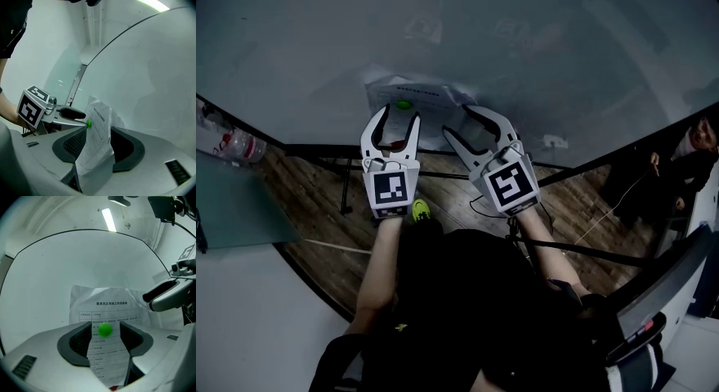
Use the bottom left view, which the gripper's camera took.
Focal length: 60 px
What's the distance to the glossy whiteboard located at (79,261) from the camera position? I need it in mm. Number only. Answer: 164
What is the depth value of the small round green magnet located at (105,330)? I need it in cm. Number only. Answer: 10.8
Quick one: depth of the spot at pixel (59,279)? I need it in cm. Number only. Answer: 14.0
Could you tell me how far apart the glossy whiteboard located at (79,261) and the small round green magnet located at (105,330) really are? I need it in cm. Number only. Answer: 19.7
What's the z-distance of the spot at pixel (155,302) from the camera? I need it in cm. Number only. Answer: 6.9
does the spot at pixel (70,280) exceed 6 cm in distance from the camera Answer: yes
